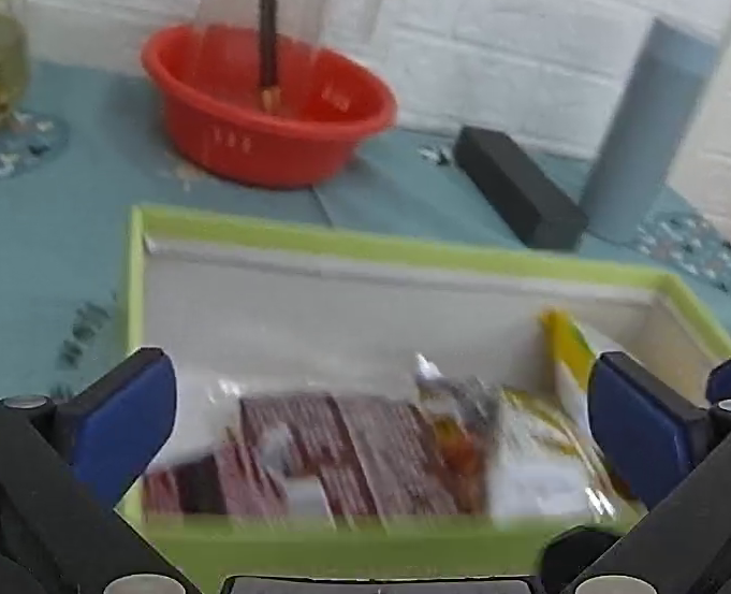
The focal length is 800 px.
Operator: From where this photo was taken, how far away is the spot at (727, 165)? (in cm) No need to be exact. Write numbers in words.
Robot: Eighty-six centimetres.
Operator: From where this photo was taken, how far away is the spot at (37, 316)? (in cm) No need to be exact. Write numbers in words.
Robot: Thirty-eight centimetres.
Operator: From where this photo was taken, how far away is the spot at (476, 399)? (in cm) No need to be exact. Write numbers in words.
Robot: Thirty-seven centimetres.
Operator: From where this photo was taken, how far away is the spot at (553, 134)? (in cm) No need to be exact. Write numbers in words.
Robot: Seventy-seven centimetres.
